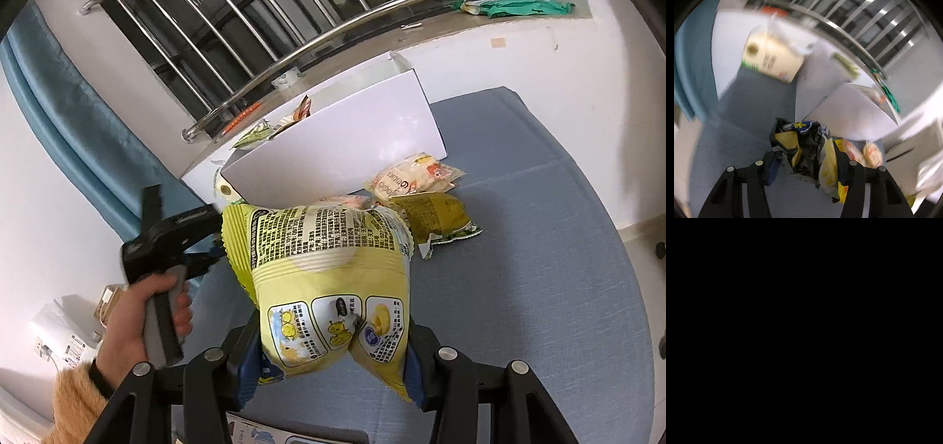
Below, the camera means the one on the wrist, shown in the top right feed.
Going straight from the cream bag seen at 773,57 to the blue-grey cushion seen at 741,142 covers 17.1 cm.
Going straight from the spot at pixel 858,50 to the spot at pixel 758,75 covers 82.3 cm.
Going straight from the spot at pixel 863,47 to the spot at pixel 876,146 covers 73.1 cm.
